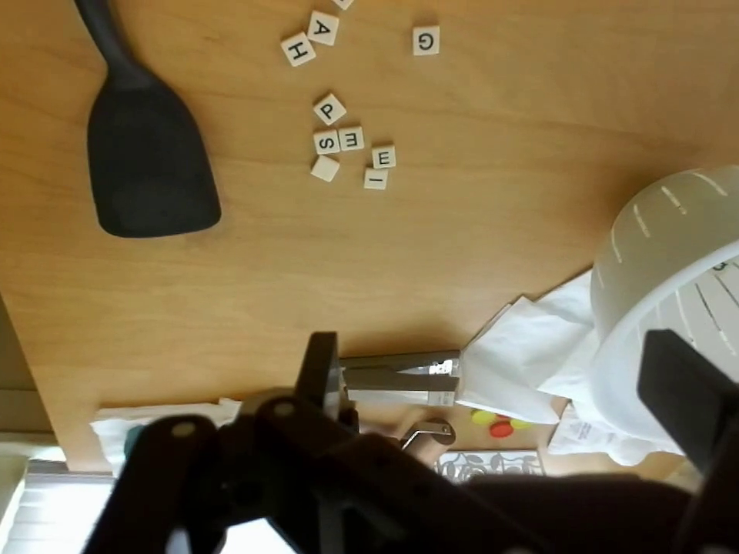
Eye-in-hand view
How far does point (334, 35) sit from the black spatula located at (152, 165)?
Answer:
Around 16.5 centimeters
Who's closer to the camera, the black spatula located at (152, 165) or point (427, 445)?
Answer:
The black spatula located at (152, 165)
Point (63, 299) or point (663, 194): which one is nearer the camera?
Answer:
Point (663, 194)
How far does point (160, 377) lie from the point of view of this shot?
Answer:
Around 65.4 centimeters
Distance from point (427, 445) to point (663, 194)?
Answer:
Around 44.0 centimeters
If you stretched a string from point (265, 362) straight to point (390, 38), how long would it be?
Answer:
Around 38.7 centimeters
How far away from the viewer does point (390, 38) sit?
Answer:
Around 40.1 centimeters
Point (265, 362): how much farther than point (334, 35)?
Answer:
Around 25.1 centimeters
